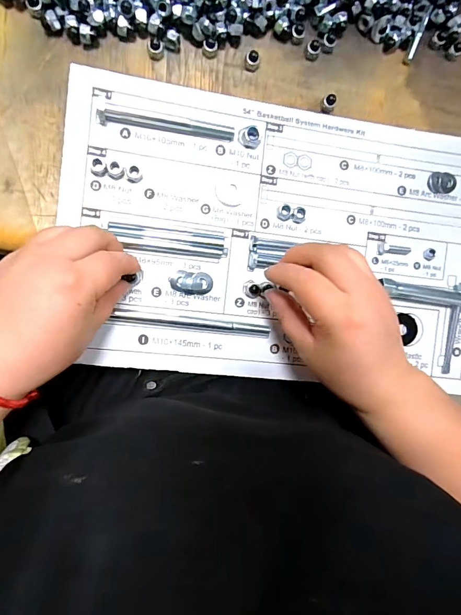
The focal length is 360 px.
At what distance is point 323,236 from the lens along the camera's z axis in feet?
1.096

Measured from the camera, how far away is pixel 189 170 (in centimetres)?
31.3

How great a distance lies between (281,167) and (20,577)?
32.0cm

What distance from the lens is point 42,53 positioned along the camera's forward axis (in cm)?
29.5

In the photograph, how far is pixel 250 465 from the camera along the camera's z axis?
0.192 m

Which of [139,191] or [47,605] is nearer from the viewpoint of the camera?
[47,605]

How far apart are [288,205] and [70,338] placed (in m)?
0.207

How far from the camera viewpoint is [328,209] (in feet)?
1.096

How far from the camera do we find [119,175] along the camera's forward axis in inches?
11.82

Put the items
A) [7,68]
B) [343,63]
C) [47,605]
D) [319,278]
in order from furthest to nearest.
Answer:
[343,63]
[7,68]
[319,278]
[47,605]

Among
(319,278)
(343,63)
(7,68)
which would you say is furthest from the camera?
(343,63)

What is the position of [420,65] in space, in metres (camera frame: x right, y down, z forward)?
(0.180, -0.229, 0.346)

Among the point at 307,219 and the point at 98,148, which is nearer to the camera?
the point at 98,148

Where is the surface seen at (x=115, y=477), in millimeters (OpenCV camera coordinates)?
(-55, 82, 175)

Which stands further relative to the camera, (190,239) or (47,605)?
(190,239)

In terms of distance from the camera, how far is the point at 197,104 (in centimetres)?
31.2

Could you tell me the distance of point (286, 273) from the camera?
25.5 centimetres

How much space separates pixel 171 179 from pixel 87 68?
0.353 feet

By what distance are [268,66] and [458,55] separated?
0.612 feet

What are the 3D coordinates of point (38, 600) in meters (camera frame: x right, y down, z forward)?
(-0.070, 0.107, 0.133)

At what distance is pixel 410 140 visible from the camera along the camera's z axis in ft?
1.125

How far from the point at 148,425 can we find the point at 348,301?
0.474 feet
